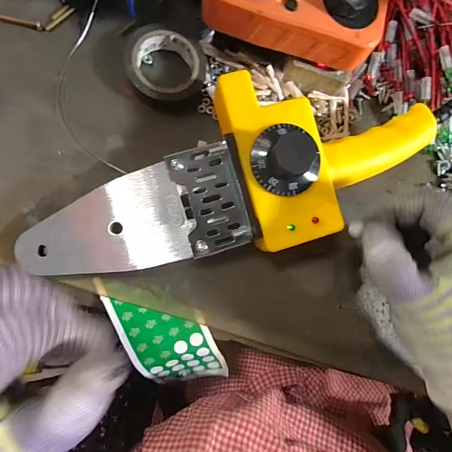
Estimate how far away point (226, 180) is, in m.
0.196
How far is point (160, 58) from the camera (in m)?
0.242
